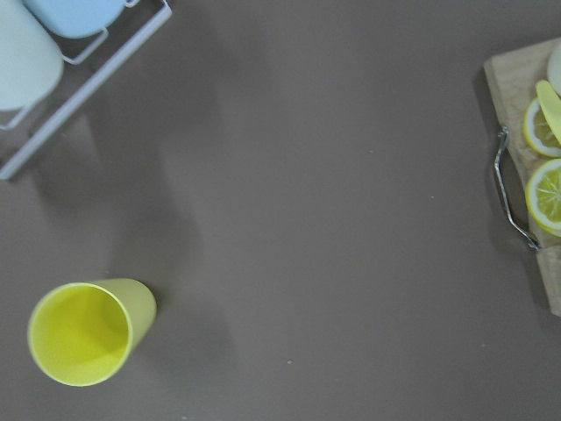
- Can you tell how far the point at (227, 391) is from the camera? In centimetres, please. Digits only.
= 37.8
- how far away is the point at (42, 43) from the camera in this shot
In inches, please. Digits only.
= 11.4
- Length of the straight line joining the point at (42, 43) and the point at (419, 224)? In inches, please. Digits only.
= 13.1
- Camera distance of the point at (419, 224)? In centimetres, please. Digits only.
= 37.1
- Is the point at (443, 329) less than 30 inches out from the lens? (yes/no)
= Yes.
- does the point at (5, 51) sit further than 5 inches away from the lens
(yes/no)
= Yes.
